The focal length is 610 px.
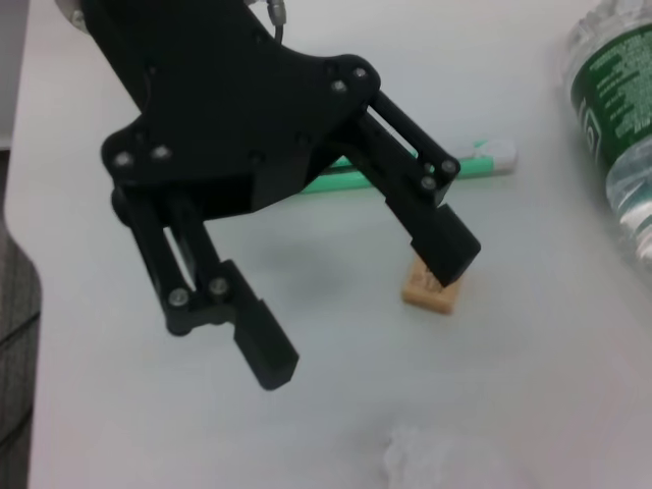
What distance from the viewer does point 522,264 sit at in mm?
276

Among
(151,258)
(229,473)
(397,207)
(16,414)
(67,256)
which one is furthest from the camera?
(16,414)

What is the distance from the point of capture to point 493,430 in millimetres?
238

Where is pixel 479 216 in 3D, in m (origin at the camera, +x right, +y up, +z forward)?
(0.069, 0.014, 0.293)

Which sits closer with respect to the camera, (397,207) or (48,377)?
(397,207)

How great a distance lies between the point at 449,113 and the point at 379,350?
14.2 centimetres

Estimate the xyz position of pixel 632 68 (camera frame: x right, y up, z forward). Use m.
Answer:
(0.123, 0.073, 0.256)

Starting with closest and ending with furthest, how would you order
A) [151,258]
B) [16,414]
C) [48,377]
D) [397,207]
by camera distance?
1. [151,258]
2. [397,207]
3. [48,377]
4. [16,414]

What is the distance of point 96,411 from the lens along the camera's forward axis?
25.9 centimetres

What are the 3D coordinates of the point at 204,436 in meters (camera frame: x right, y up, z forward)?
(-0.051, -0.076, 0.248)

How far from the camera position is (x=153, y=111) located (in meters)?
0.168

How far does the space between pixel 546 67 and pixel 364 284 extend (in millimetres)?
167

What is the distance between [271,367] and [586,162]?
22.1 centimetres

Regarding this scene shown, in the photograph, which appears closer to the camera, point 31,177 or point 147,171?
point 147,171

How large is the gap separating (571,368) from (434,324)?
0.184 ft

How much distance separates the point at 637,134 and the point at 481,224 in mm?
75

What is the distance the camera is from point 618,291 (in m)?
0.264

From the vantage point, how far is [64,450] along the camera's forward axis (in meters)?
0.251

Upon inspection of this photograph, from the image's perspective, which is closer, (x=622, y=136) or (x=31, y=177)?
(x=622, y=136)

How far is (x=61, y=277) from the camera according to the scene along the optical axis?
0.299 m

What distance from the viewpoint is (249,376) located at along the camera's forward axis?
10.25 inches

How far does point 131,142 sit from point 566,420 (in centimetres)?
18.5

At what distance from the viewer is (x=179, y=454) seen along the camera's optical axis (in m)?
0.245
